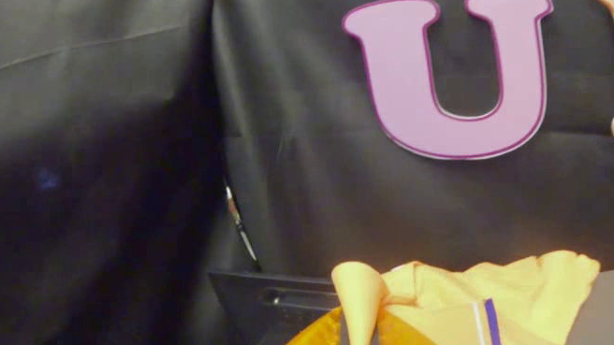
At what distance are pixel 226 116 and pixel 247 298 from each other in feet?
1.062

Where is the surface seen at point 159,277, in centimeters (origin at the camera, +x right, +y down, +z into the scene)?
(-23.8, 17.9, 41.4)

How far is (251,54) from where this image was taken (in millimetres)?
473

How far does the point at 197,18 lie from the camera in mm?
420

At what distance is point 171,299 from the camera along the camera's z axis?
42.8 centimetres

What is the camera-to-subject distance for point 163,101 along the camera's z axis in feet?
1.310

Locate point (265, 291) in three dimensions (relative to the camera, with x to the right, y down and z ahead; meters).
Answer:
(-0.054, 0.158, 0.335)

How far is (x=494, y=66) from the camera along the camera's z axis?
1.159 feet

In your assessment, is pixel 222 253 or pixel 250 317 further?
pixel 222 253

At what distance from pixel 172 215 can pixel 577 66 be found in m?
0.659

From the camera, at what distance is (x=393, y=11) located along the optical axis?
15.22 inches

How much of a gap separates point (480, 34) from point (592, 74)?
0.614ft

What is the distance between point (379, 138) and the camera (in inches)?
19.34

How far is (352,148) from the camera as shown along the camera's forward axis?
0.516 meters

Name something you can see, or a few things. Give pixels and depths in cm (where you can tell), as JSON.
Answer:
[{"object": "yellow-orange garment", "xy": [497, 306]}, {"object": "machine", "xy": [268, 306], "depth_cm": 34.2}]

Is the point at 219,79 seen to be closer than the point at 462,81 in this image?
No

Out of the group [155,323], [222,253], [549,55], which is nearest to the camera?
[549,55]

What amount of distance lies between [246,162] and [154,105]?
0.629 ft
